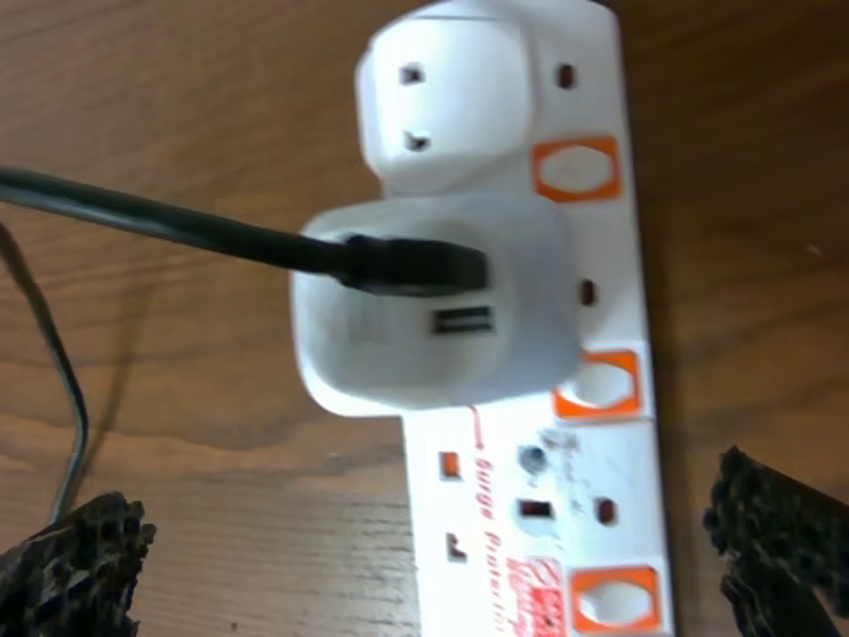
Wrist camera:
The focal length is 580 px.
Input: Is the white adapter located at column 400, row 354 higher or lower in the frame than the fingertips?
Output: higher
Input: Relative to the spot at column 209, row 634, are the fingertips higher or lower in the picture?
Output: higher
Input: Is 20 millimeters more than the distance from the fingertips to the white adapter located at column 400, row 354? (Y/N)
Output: N
